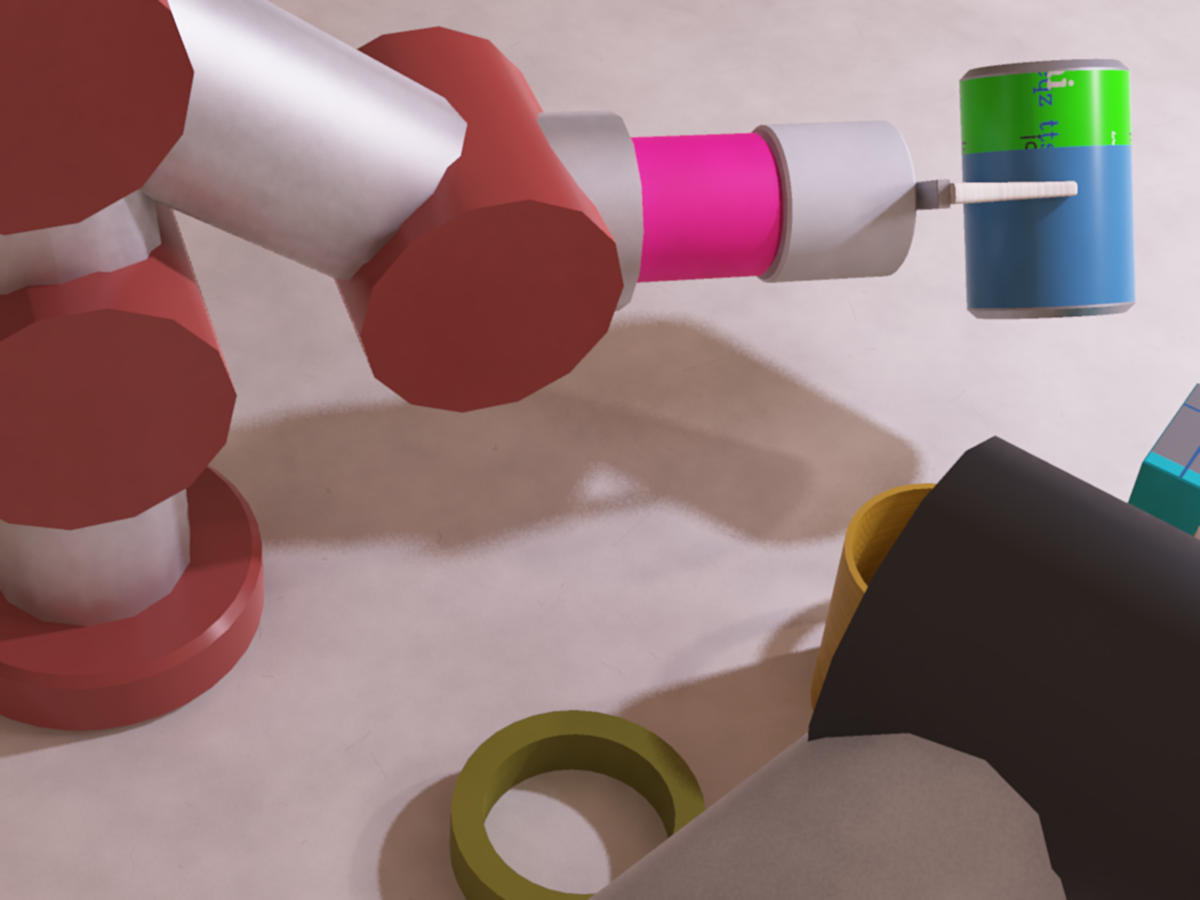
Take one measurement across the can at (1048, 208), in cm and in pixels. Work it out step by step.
Real span ≈ 10.9 cm
Opposite edges: (1043, 61), (1052, 317)
Span in pixels = √((1052 - 1043)² + (317 - 61)²) = 256 px
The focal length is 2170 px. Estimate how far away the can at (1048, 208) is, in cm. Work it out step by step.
Depth = focal length · real span / span in pixels = 2170 · 10.9 / 256 = 92.4 cm
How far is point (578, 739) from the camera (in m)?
0.883
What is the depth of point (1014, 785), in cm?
39.4
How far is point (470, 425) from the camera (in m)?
1.035
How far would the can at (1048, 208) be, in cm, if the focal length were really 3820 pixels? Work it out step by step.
Depth = focal length · real span / span in pixels = 3820 · 10.9 / 256 = 162.6 cm
